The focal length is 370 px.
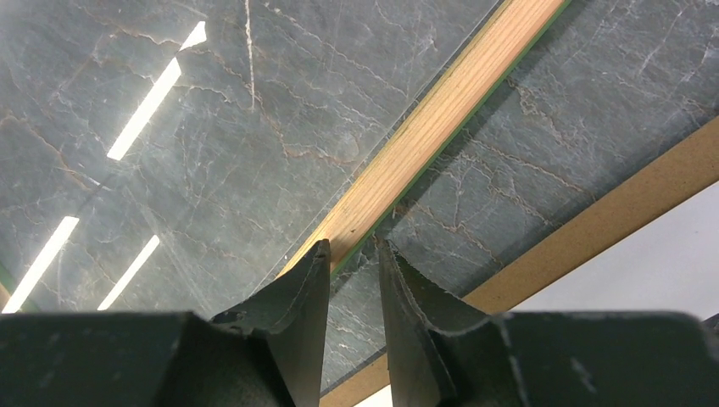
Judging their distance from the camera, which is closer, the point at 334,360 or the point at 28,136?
the point at 334,360

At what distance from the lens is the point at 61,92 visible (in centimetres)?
21.7

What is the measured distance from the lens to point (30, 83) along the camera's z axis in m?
0.224

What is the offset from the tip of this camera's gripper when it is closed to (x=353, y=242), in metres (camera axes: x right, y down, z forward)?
(-0.001, -0.001, 0.008)

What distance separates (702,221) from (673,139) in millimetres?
32

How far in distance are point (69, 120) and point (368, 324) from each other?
0.211 meters

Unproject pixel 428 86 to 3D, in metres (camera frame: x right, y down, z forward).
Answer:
(0.031, -0.052, 0.162)

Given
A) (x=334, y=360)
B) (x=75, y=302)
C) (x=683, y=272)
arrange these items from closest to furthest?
(x=683, y=272)
(x=334, y=360)
(x=75, y=302)

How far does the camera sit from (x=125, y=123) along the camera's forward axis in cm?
20.5

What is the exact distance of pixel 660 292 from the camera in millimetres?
133

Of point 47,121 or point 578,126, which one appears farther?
point 47,121

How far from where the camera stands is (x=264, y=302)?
84 millimetres

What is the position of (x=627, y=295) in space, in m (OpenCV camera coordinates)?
(0.101, 0.034, 0.136)

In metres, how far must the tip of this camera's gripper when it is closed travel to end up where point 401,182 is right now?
0.032

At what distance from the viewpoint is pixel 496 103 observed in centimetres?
15.5

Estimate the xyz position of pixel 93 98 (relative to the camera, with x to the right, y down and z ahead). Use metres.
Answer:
(-0.154, -0.062, 0.211)

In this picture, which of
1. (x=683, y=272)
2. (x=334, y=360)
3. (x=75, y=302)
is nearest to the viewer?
(x=683, y=272)

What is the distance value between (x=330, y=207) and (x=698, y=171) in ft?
0.470

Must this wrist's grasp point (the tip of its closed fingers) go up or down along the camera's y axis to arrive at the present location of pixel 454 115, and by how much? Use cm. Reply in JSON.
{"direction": "up", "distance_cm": 5.2}

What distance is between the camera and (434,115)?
143 millimetres

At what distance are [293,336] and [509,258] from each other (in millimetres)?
117

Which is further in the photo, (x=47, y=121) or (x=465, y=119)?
(x=47, y=121)

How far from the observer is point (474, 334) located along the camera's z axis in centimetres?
4.0

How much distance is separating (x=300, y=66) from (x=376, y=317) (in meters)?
0.125

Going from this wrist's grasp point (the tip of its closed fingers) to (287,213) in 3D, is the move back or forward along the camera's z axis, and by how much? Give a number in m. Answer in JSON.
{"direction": "forward", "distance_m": 0.031}

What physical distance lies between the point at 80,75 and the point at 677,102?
11.71 inches

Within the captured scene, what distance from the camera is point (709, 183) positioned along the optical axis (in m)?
0.130
